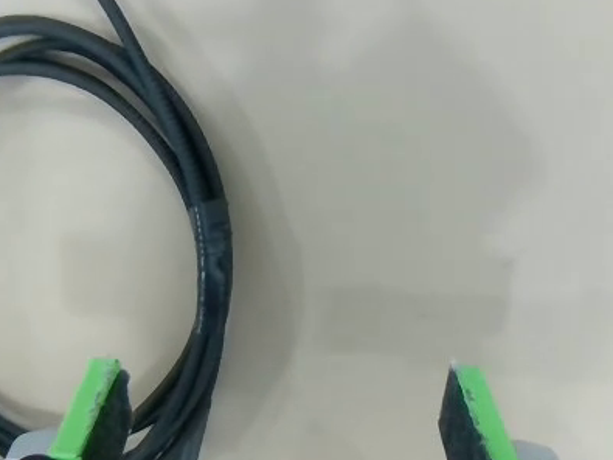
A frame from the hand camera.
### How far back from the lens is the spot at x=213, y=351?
~0.175 m

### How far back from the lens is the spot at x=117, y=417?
~0.124 m

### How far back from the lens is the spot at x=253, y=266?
~0.186 m

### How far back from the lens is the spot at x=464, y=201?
~0.178 m

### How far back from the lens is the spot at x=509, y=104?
~0.169 m

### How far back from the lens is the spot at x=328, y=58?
~0.168 m

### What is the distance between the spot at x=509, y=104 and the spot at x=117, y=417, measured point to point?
~0.145 m

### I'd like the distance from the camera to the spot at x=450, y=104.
~0.170 m

